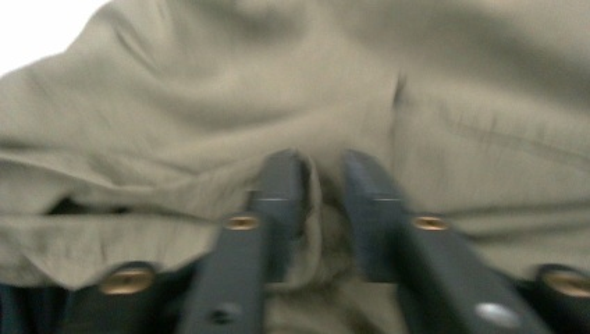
distance point <60, 267> and point <64, 112>
Measure in cm.
8.1 cm
need distance point <228, 113> to point <277, 48>
Measure in cm.
3.9 cm
Is point <277, 48> at less than 5.9 cm from the camera? Return a boolean.
false
Next, the distance between point <205, 173> and point <586, 245>. Measure in cm.
14.0 cm
